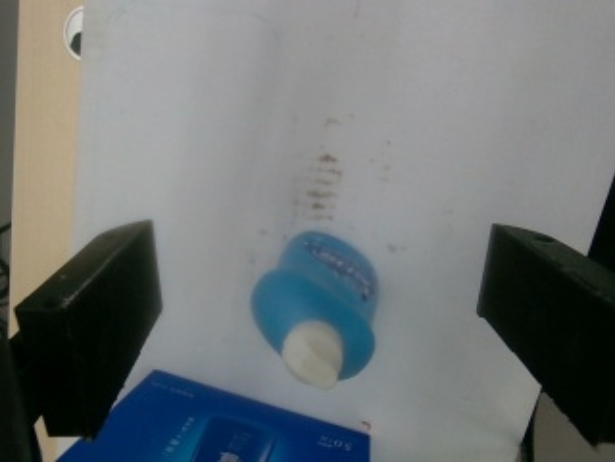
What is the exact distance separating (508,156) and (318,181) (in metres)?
0.17

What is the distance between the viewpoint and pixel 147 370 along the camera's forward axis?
45.9 centimetres

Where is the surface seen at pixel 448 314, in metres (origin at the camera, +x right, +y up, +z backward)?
(0.132, -0.079, -0.402)

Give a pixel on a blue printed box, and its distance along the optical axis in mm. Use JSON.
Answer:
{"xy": [218, 434], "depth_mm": 382}

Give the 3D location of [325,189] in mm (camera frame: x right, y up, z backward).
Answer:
(16, 39, -397)

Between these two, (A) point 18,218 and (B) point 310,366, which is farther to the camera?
(A) point 18,218

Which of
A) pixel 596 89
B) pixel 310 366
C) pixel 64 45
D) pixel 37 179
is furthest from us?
pixel 37 179

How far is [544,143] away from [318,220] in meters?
0.20

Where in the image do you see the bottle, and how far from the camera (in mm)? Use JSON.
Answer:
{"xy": [314, 308], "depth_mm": 244}

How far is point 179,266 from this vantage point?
1.417ft

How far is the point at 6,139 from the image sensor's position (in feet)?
3.65

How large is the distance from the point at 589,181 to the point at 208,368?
40.2 centimetres

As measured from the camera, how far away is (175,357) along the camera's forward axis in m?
0.45

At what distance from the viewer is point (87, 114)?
0.42 m

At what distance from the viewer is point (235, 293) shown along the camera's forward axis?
428 mm

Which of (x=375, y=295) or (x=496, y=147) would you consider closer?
(x=496, y=147)

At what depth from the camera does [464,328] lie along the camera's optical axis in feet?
1.32

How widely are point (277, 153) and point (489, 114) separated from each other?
188mm

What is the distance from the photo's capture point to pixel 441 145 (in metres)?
0.38
